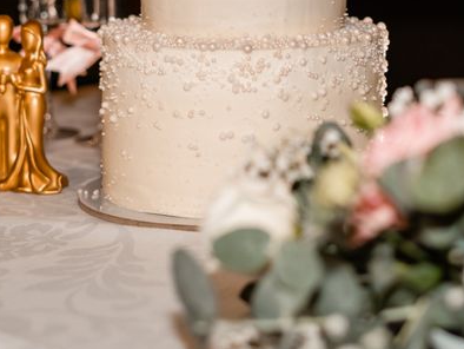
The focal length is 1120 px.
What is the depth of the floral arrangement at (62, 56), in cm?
238.1
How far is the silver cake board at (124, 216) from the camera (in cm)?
194.6
